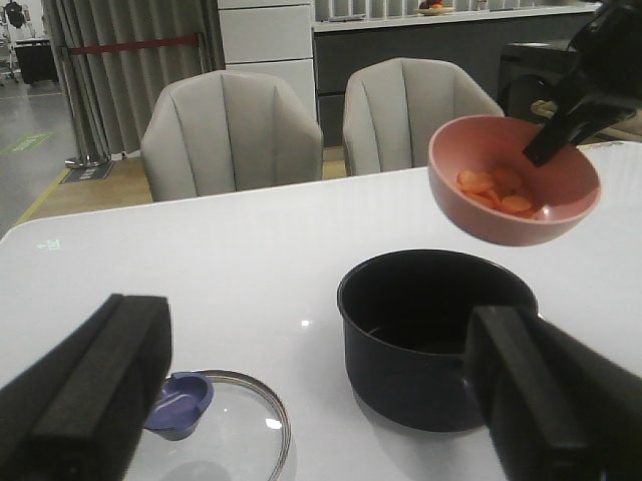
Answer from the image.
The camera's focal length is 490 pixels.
Prompt: Measure how much further back point column 277, row 222 is relative to point column 573, row 60.
Response: About 442 mm further away.

Prompt: Identify whichever of point column 259, row 248 and point column 189, row 185 lies farther from the camera.
Response: My answer is point column 189, row 185.

Prompt: From where the camera sits, does point column 360, row 341 lie nearer than point column 98, row 223? (yes/no)
Response: yes

Prompt: Compute the norm of the vector from point column 98, row 223 to point column 349, row 340.
Response: Best guess: 594 mm.

Prompt: distance from camera to point column 349, row 340?
Response: Point column 349, row 340 sits about 423 mm away.

Prompt: How long would a straight line from point column 189, row 185 to point column 360, row 341 be?
Response: I get 1065 mm.

